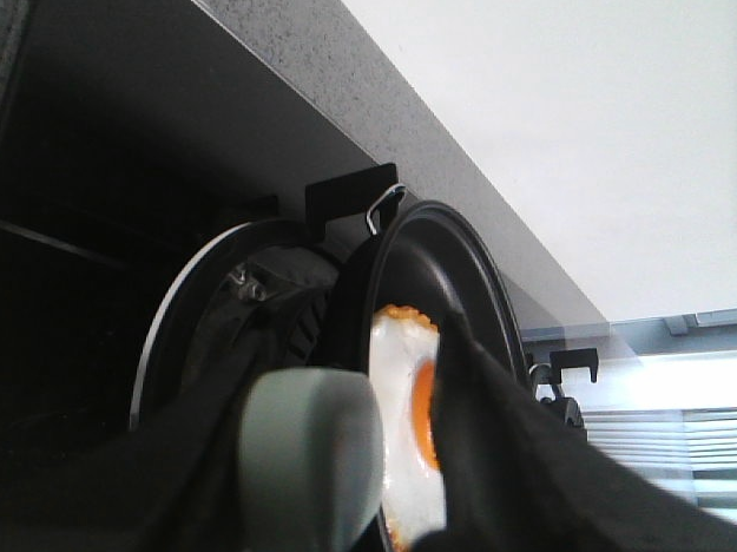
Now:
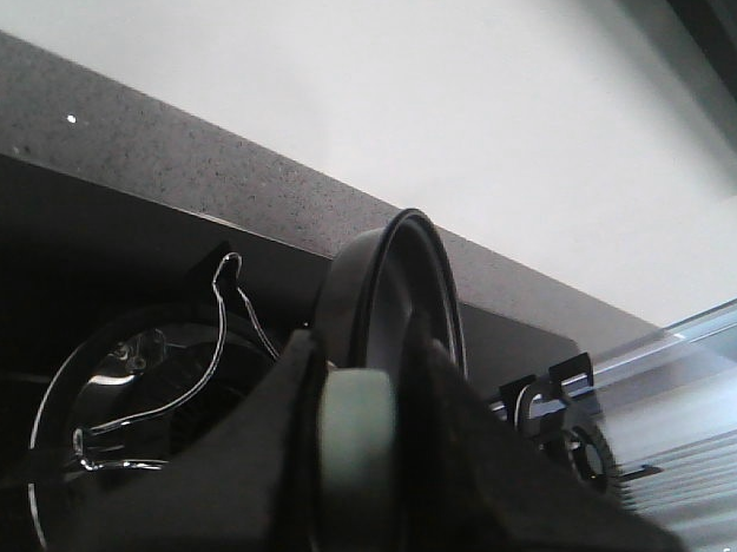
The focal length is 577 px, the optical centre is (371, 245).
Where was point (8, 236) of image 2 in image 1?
[131, 80]
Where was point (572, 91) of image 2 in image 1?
[715, 92]
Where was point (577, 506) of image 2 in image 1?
on the gripper
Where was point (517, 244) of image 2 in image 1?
[546, 218]
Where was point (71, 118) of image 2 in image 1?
out of view
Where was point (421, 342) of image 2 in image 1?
on the gripper
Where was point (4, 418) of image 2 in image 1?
[112, 336]
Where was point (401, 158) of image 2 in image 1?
[505, 102]
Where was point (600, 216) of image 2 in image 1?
[638, 216]
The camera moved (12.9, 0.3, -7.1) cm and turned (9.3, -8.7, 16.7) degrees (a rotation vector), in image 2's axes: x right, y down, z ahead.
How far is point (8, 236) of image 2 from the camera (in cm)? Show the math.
Match in image 1: (131, 80)
Lens distortion: small
With the camera's turn undone = (131, 80) rotated by (-9.3, 8.7, -16.7) degrees = (211, 240)
Shift in x = 211 - 8 = 203 px
Pixels from centre = 211 - 371 = -160 px
Depth = (focal length · move right - pixels from centre · move ahead) / shift = (577 · 12.9 - (-160) · (-7.1)) / 203 = (7443.3 - 1136) / 203 = 6307.3 / 203 = 31.1 cm
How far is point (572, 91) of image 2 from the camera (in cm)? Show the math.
Match in image 1: (715, 92)
Lens distortion: small
With the camera's turn undone = (715, 92) rotated by (-9.3, 8.7, -16.7) degrees = (775, 68)
Shift in x = 775 - 572 = 203 px
Pixels from centre = 775 - 371 = 404 px
Depth = (focal length · move right - pixels from centre · move ahead) / shift = (577 · 12.9 - 404 · (-7.1)) / 203 = (7443.3 - (-2868.4)) / 203 = 10311.7 / 203 = 50.8 cm
